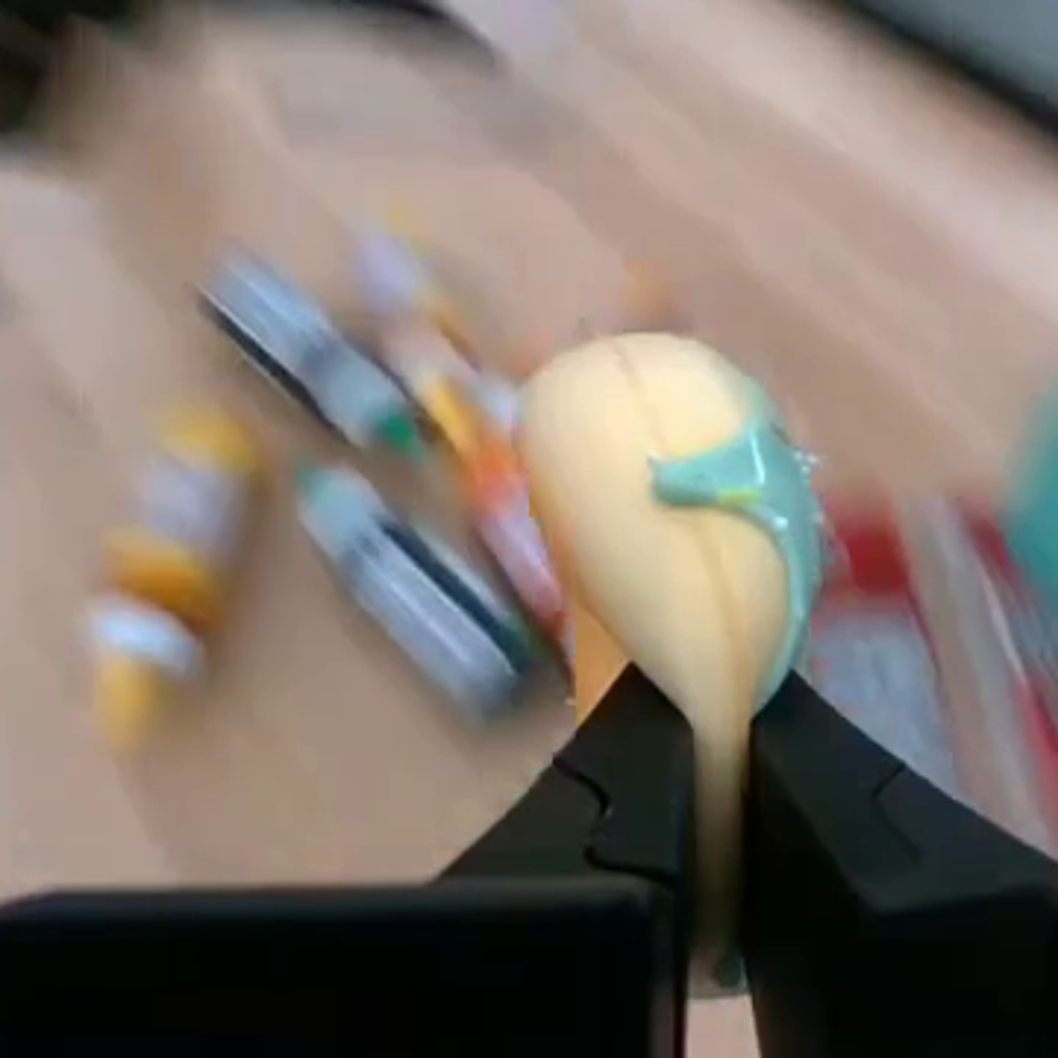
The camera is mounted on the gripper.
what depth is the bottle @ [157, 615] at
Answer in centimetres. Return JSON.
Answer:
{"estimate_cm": 30.4}
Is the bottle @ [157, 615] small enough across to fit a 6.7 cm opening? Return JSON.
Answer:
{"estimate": true}
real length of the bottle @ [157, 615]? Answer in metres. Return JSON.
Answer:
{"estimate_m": 0.121}
